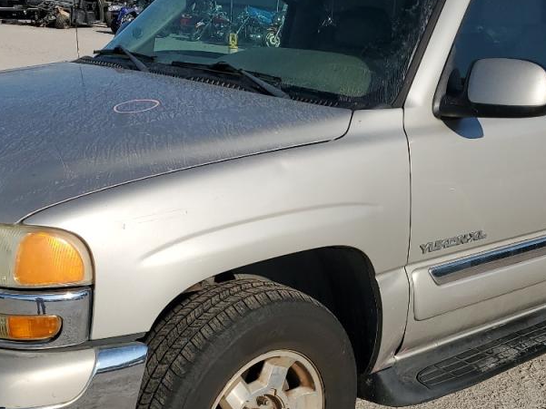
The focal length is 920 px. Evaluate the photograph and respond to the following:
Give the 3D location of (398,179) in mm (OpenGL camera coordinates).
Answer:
(400, 81, -2920)

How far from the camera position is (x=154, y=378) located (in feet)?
7.87

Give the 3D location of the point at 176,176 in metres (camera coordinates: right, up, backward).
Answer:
(-0.25, 0.07, -2.44)

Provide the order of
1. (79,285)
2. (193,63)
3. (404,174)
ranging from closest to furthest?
1. (79,285)
2. (404,174)
3. (193,63)

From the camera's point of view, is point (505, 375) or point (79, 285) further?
point (505, 375)

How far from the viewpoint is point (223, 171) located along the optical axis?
2509 millimetres

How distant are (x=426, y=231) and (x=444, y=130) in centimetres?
35

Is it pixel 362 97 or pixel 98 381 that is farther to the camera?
pixel 362 97

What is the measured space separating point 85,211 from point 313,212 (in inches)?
28.2

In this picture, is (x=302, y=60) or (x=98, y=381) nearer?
(x=98, y=381)

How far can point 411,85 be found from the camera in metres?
3.05

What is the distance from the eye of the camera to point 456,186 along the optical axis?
3101 millimetres

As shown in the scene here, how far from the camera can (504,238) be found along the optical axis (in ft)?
11.0

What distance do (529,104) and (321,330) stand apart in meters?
0.99

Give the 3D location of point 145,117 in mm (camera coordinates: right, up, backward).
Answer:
(-391, 267, -2871)

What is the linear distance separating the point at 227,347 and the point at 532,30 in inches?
74.8

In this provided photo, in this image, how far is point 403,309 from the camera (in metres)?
3.05

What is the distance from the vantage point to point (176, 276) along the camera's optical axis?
2386 mm

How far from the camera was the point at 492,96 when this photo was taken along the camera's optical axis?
294 centimetres

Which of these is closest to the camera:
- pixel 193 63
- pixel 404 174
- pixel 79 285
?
pixel 79 285

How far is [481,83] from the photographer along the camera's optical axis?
2955mm

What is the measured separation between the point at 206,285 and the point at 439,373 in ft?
3.44

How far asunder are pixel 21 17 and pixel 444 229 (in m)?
32.8
